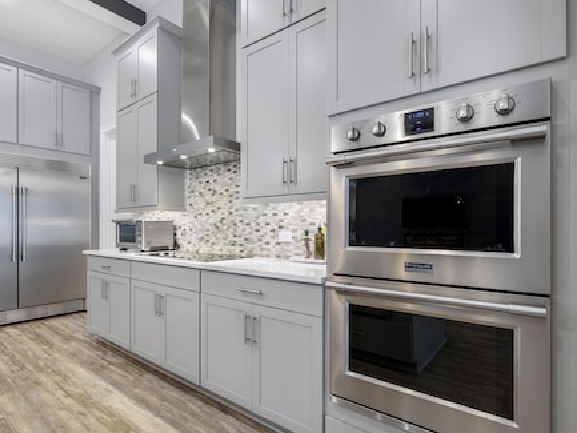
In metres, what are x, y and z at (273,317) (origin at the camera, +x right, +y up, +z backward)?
(-0.09, -0.55, -2.02)

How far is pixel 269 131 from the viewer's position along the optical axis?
94.7 inches

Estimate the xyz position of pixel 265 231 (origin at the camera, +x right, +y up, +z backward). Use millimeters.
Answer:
(-194, -119, -2956)

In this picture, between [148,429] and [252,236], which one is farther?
[252,236]

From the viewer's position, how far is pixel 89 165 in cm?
476

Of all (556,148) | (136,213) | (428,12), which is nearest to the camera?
(556,148)

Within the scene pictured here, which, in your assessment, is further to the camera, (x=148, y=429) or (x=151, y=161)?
(x=151, y=161)

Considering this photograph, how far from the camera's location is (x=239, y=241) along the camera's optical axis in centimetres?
315

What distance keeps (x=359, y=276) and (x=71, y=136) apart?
4.45m

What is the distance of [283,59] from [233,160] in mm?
1091

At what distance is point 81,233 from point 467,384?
461cm

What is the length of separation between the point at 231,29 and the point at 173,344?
257 cm

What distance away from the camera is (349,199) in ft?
5.84

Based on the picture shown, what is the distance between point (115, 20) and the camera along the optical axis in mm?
3903

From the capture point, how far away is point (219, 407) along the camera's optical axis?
7.62 ft

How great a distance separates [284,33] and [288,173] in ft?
2.84

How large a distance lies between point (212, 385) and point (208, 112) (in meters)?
2.02

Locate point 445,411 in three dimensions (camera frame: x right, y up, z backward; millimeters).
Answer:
(591, -745, -1482)

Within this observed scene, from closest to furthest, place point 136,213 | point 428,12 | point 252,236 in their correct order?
point 428,12, point 252,236, point 136,213

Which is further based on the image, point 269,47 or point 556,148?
point 269,47

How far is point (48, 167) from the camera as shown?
14.1ft

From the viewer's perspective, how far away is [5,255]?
390 cm

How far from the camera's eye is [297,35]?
2269 mm
